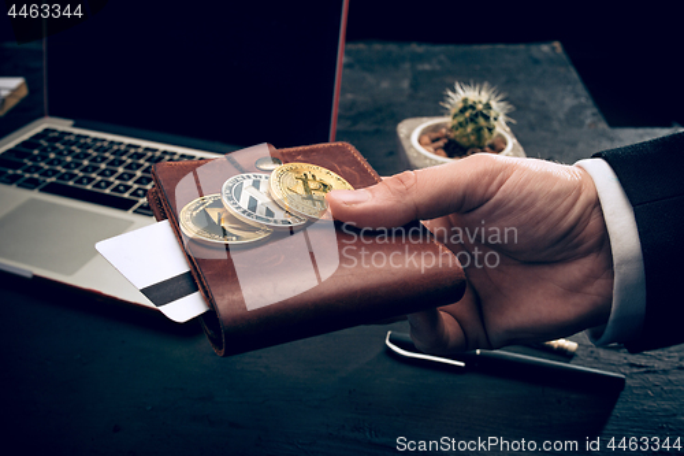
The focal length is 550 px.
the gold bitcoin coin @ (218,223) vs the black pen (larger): the black pen
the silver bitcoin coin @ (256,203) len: 0.038m
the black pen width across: 0.011m
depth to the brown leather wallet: 0.230m
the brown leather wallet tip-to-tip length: 0.131m
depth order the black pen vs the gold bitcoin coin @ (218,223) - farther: the black pen
